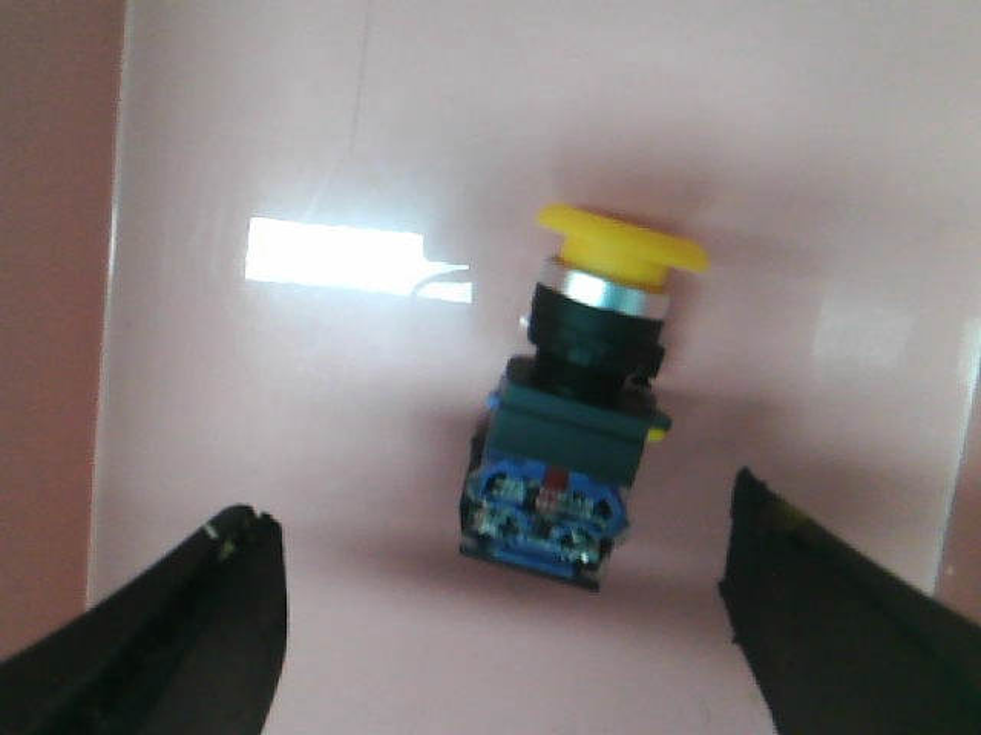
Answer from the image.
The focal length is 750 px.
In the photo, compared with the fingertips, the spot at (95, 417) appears higher.
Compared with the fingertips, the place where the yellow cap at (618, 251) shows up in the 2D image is higher.
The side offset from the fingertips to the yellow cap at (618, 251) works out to 24 millimeters to the right.
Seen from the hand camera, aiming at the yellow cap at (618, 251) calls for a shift up.
